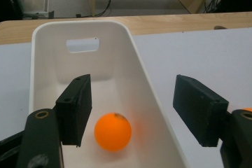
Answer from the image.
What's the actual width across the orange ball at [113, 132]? 4.1 cm.
